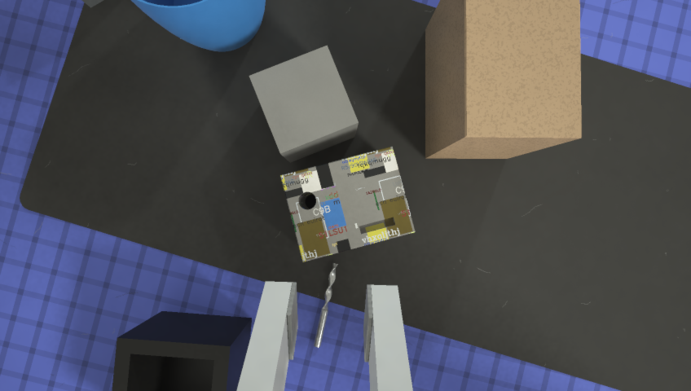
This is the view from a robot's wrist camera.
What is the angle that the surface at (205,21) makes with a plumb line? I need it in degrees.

2°.

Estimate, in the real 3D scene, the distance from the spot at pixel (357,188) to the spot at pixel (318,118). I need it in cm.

5.1 centimeters.

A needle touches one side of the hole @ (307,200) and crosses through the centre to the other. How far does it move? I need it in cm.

1.1 centimeters.

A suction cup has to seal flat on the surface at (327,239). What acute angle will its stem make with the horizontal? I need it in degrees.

90°.

